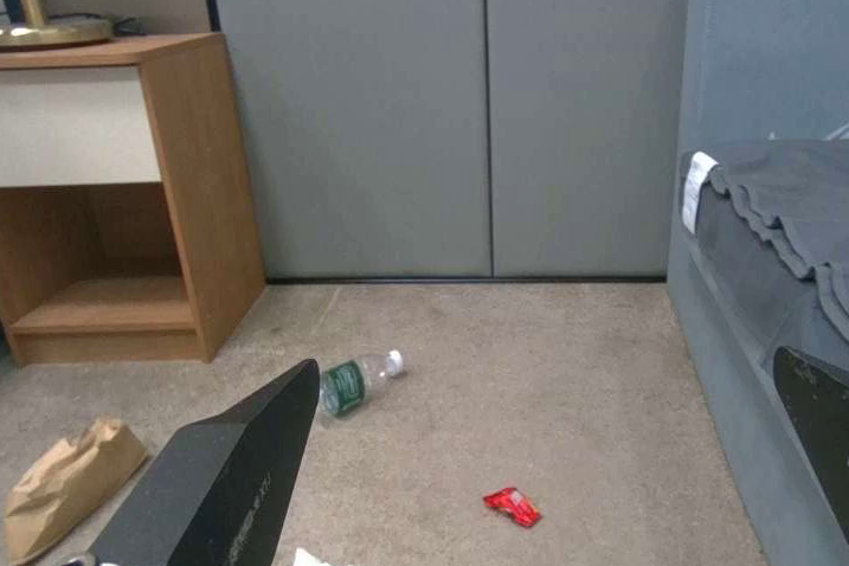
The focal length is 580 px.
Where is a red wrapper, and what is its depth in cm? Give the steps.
Pixel: (508, 499)
Edges: (494, 492), (539, 519)
Size in the image = √((539 - 494)² + (519 - 492)²) = 52 px
True size ≈ 7.1 cm
Distance from the camera = focal length · true size / size in the image = 580 · 7.1 / 52 = 79.2 cm
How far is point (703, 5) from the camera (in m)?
0.996
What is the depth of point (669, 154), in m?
1.219
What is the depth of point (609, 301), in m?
1.245
